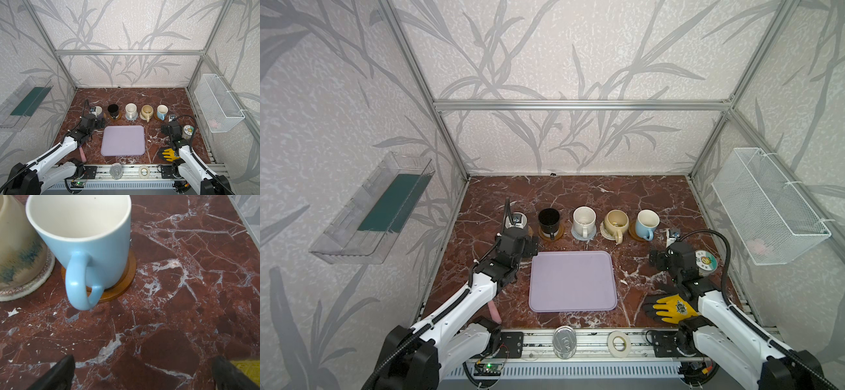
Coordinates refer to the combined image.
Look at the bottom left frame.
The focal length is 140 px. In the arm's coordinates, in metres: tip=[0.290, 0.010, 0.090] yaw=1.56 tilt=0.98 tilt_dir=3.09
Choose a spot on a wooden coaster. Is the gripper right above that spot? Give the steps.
Wooden coaster: at (120, 288)
Where the gripper would land: (136, 364)
Gap right in the image ≈ -0.023 m
Gap up in the image ≈ 0.088 m
Image right, in the arm's axes = (cos(yaw), sin(yaw)) = (cos(1.56), sin(1.56)) = (0.011, 1.000)
Image up, in the arm's axes = (-sin(yaw), cos(yaw)) = (-1.000, 0.011)
Move = gap right · image right + gap up · image up = -0.023 · (0.011, 1.000) + 0.088 · (-1.000, 0.011) = (-0.088, -0.022) m
New position = tip + move = (0.290, 0.010) + (-0.088, -0.022) = (0.202, -0.012) m
Distance to move = √((-0.088)² + (-0.022)²) = 0.091 m
Lined up (within 0.02 m)? 0.091 ≥ 0.02, so no
